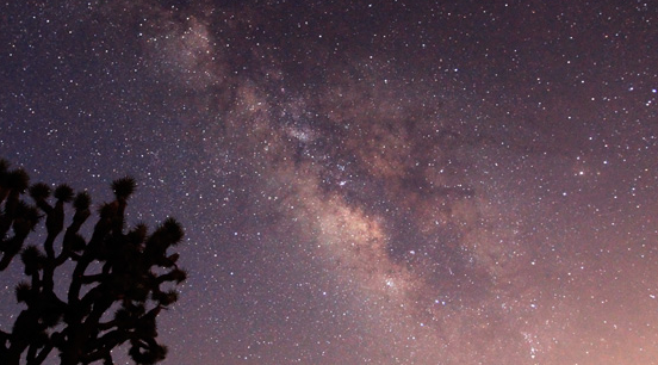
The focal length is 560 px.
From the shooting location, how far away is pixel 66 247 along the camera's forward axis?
447 inches

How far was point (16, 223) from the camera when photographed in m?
10.7

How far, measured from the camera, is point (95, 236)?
451 inches

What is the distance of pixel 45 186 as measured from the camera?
11821 mm

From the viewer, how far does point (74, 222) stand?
11706mm
